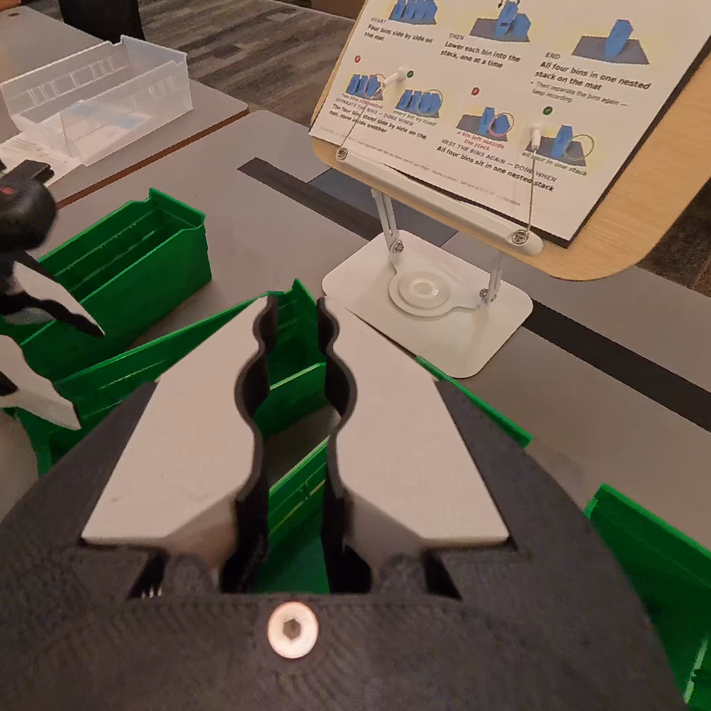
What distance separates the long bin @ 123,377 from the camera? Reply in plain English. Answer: Roughly 35.7 centimetres from the viewpoint.
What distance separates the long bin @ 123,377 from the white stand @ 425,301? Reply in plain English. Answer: Roughly 35.3 centimetres in a straight line.
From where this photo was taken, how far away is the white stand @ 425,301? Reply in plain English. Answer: Close to 53.1 centimetres.
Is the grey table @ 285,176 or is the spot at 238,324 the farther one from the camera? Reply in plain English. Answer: The grey table @ 285,176 is further away.
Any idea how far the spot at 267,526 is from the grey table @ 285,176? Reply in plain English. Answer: roughly 59.4 centimetres
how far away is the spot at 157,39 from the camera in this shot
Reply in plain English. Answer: The camera is 285.0 centimetres from the spot at 157,39.
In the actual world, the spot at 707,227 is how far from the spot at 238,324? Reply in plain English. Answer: Straight line: 210.1 centimetres.
